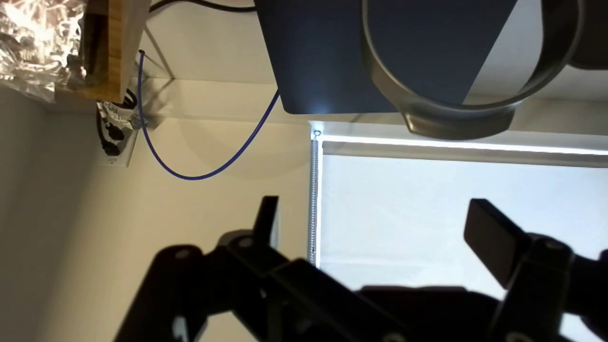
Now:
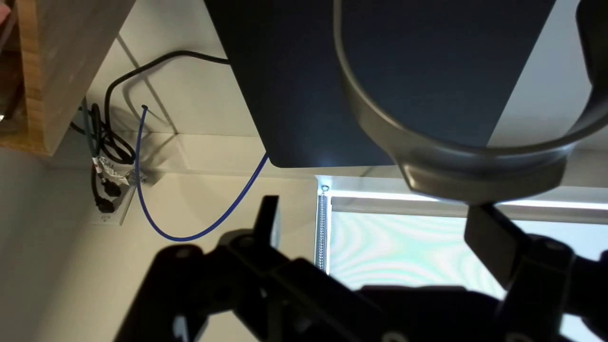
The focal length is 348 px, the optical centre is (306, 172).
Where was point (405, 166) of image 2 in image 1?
[407, 115]
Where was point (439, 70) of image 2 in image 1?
[433, 34]
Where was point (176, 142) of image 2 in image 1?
[173, 88]
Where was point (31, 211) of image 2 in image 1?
[38, 154]
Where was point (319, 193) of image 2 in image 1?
[312, 137]
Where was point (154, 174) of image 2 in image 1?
[154, 119]
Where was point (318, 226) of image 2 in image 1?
[312, 167]
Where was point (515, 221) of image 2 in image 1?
[486, 163]
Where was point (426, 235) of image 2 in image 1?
[408, 176]
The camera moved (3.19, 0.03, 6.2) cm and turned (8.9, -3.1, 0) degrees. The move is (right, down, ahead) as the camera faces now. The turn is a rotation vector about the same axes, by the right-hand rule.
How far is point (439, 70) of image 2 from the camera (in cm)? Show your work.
In image 1: (433, 34)
Lens distortion: small
With the camera's turn undone = (433, 34) rotated by (-8.9, 3.1, 0) degrees = (448, 91)
Disparity in y = 91 - 70 = 21 px
Pixels from centre = 91 - 172 = -81 px
Depth = (focal length * move down - pixels from centre * move ahead) / disparity = (348 * 0.03 - (-81) * 6.2) / 21 = (10.44 - (-502.2)) / 21 = 512.64 / 21 = 24.4 cm
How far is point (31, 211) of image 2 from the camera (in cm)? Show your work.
In image 1: (38, 154)
Lens distortion: small
With the camera's turn undone = (38, 154) rotated by (-8.9, 3.1, 0) degrees = (66, 208)
Disparity in x = 66 - 31 = 35 px
Pixels from centre = 66 - 306 = -240 px
Depth = (focal length * move right - pixels from centre * move ahead) / disparity = (348 * 3.19 - (-240) * 6.2) / 35 = (1110.12 - (-1488)) / 35 = 2598.12 / 35 = 74.2 cm
